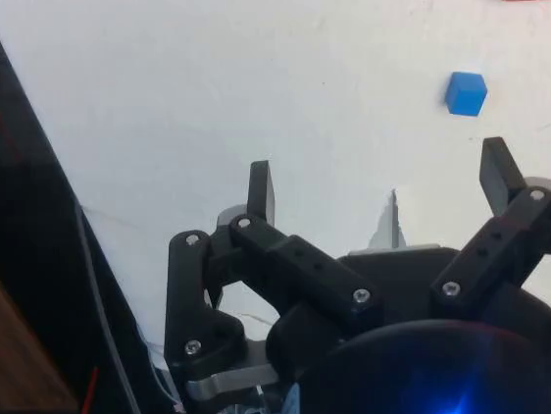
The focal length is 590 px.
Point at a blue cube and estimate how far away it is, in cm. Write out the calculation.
Pixel: (466, 94)
Edge pixels: (463, 115), (469, 72)
Span in pixels = √((469 - 463)² + (115 - 72)²) = 43 px
Physical span ≈ 4.0 cm
Depth = focal length × physical span / span in pixels = 590 × 4.0 / 43 = 54.9 cm
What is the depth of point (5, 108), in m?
1.487
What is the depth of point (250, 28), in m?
0.556
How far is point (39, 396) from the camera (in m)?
1.650
